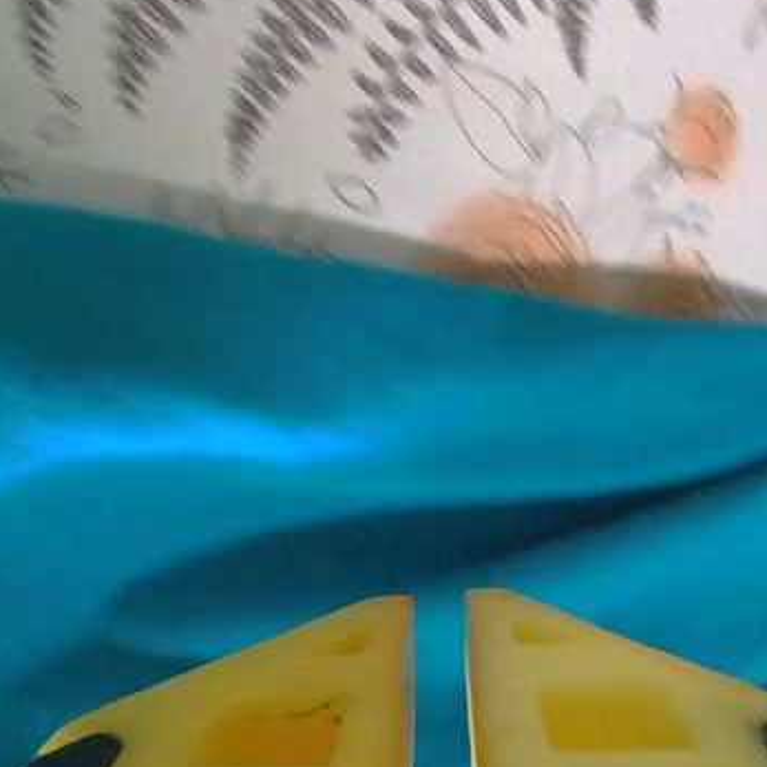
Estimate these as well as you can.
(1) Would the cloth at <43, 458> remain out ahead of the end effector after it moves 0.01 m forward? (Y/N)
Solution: Y.
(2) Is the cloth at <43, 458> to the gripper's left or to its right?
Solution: Left.
